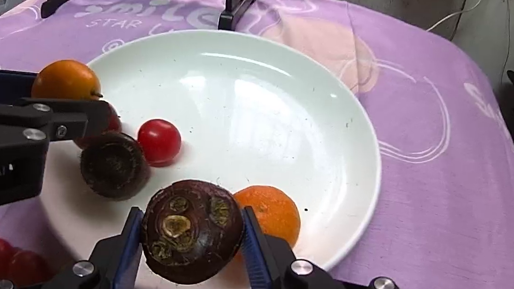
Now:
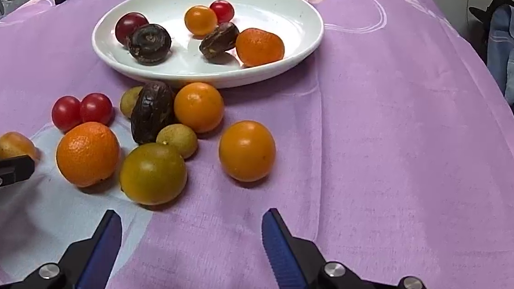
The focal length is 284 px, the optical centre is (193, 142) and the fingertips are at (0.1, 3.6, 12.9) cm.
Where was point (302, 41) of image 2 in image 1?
[348, 186]
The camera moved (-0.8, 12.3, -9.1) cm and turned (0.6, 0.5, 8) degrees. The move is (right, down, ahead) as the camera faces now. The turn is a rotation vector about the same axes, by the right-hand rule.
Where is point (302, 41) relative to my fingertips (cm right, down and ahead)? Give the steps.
Same point in image 1: (348, 186)
Lens distortion: too large to triangulate
Estimated depth ≈ 26.9 cm
Right of the camera ≈ 11.3 cm
Down from the camera ≈ -10.7 cm
From the fingertips = (right, down, depth) − fingertips = (11.3, -10.7, 26.9) − (0.1, 3.6, 12.9) = (11.2, -14.3, 14.0) cm
Between the fingers? no
